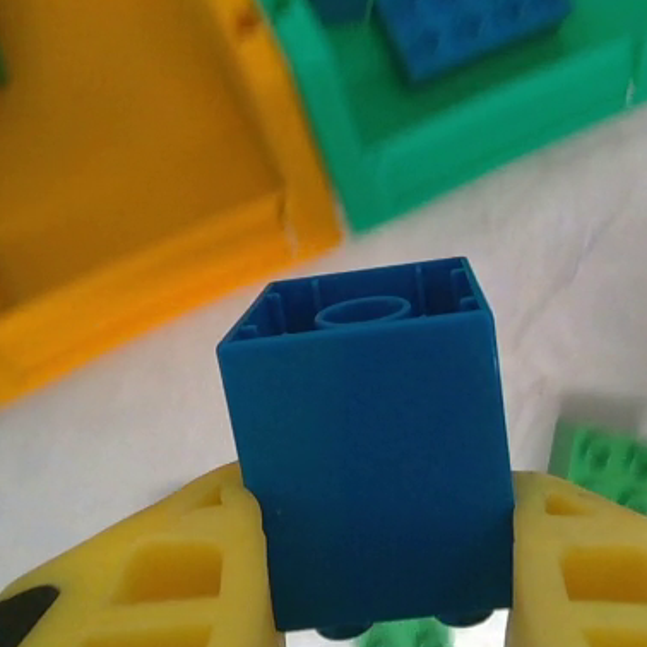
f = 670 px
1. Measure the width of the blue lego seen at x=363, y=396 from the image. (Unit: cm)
roughly 3.1 centimeters
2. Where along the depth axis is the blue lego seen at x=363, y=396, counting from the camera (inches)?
roughly 3.1 inches
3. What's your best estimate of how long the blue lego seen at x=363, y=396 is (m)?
roughly 0.049 meters
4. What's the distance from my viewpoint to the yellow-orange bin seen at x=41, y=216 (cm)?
roughly 22.9 centimeters
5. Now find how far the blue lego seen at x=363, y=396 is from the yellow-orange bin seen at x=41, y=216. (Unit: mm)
roughly 194 millimeters
